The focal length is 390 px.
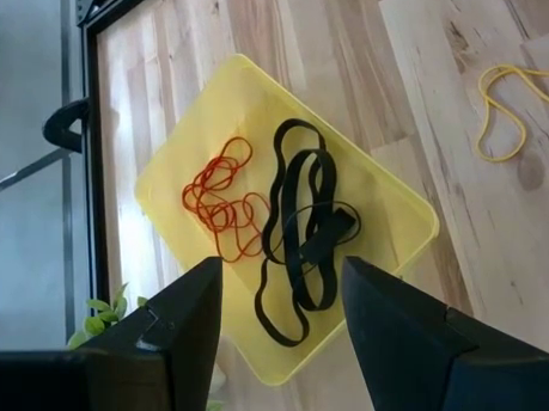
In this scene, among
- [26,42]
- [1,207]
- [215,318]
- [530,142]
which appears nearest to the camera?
[215,318]

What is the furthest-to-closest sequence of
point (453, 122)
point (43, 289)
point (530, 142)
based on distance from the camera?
point (43, 289)
point (453, 122)
point (530, 142)

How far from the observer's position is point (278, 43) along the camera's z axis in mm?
430

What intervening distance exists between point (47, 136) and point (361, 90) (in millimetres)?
467

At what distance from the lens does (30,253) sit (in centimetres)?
210.5

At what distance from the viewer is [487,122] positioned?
1.041 feet

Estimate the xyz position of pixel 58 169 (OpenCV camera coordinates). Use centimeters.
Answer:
(-121.8, -20.5, 210.8)

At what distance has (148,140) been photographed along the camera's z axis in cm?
50.8

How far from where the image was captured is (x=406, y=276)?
1.075 ft

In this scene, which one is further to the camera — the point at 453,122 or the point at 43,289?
the point at 43,289

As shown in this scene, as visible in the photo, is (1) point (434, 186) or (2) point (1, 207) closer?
(1) point (434, 186)

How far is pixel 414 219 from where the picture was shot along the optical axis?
0.333 m

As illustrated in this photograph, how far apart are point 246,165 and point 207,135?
56 millimetres

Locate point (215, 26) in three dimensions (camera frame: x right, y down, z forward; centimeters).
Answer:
(-7.4, -22.4, 48.2)

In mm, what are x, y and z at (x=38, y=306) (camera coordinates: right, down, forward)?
(-1266, 543, 1995)

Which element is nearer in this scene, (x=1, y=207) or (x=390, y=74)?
(x=390, y=74)

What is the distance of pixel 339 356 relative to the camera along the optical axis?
1.124 ft

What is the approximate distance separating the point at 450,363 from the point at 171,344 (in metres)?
0.043

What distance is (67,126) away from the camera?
56.6 centimetres

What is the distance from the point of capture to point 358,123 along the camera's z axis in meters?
0.370

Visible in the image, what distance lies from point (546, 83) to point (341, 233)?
19.2 cm

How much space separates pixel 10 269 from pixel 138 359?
8.692 feet

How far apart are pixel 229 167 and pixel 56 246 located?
76.67 inches
